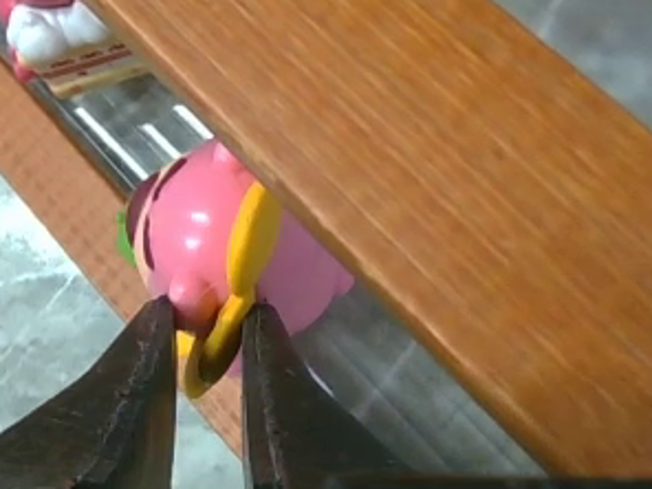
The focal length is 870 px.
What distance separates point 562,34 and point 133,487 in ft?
0.572

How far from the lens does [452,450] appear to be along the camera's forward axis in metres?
0.207

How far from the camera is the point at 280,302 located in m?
0.163

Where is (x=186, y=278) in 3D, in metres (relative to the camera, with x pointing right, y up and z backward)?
(-0.023, -0.005, -0.139)

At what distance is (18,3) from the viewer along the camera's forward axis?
0.606 ft

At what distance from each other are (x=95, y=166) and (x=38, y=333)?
0.165 ft

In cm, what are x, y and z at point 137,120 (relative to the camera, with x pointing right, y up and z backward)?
(-5.2, 3.4, -23.4)

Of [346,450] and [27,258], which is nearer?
[346,450]

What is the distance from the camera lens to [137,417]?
94 mm

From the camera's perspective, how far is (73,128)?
0.737 feet

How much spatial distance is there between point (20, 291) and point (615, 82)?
0.163 metres

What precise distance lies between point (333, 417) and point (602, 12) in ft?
0.537

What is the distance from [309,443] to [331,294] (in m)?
0.089

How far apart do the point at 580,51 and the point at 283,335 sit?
132 mm

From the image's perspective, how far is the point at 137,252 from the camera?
148 millimetres

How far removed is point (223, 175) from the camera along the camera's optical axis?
0.460ft

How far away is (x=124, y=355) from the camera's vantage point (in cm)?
11.4

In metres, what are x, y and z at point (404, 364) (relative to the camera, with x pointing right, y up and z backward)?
(0.018, -0.029, -0.212)

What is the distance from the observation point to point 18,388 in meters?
0.225
